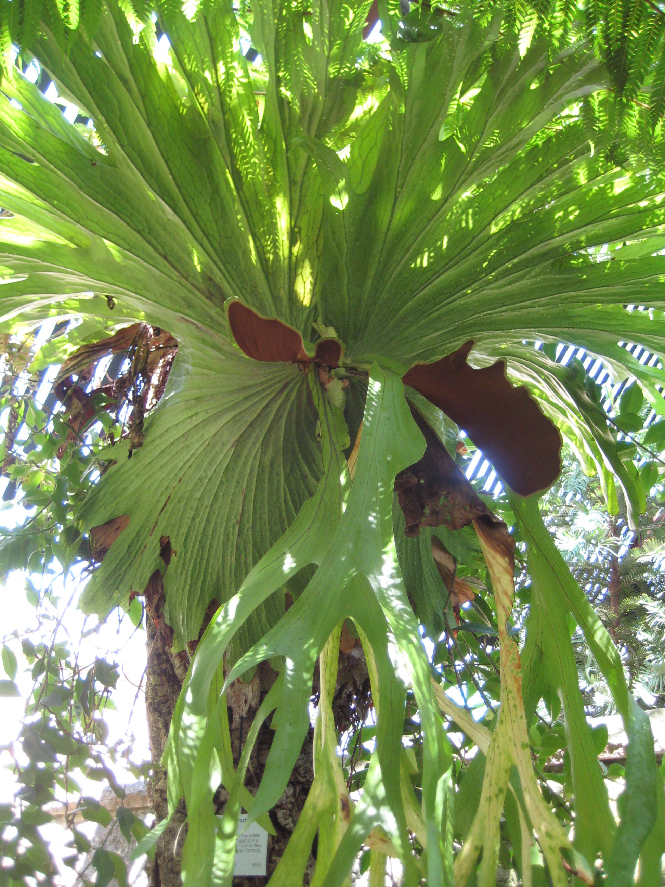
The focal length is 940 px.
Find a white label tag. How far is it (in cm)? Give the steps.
Pixel: (250, 850)
Edge pixels: (246, 813), (250, 876)
Apparent span = sqrt((250 - 246)^2 + (876 - 813)^2) = 63 px
Physical span ≈ 9.0 cm
Depth = focal length * physical span / apparent span = 940 * 9.0 / 63 = 134.3 cm
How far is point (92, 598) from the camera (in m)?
1.525
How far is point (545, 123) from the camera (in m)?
1.227
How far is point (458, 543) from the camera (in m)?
1.623
